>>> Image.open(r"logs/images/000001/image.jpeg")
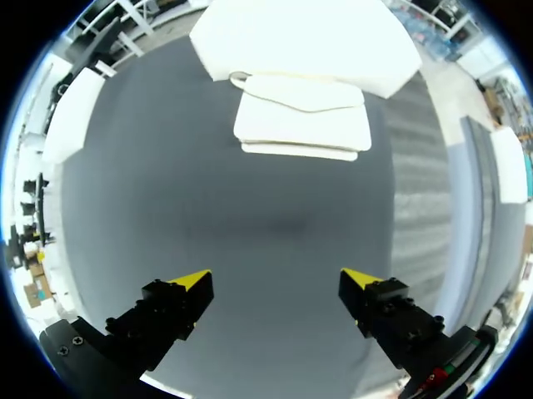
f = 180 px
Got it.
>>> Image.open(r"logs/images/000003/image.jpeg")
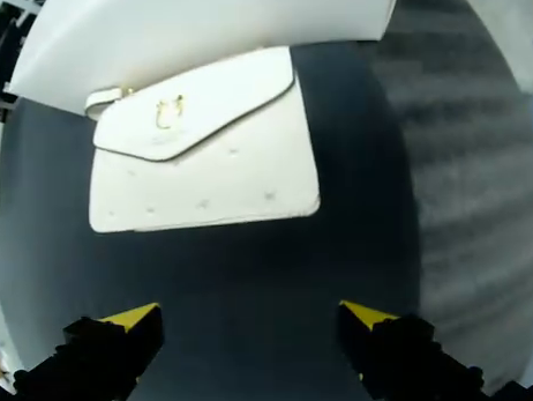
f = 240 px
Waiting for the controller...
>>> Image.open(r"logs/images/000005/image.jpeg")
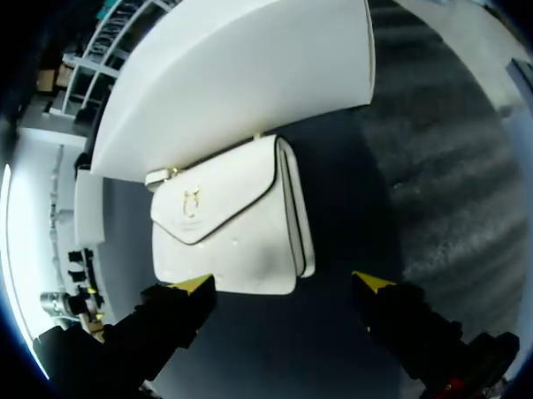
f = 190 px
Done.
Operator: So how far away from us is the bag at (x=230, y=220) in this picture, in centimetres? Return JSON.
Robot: {"value_cm": 15.4}
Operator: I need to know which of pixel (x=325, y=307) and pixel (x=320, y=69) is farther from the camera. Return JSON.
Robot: {"value": "pixel (x=325, y=307)"}
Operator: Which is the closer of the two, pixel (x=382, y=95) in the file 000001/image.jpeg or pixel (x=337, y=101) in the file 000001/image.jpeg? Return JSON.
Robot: {"value": "pixel (x=337, y=101) in the file 000001/image.jpeg"}
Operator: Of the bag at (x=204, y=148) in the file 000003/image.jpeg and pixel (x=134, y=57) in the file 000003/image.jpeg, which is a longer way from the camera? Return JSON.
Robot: {"value": "pixel (x=134, y=57) in the file 000003/image.jpeg"}
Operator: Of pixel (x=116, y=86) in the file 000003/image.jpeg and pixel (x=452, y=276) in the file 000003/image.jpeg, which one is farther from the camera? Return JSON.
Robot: {"value": "pixel (x=116, y=86) in the file 000003/image.jpeg"}
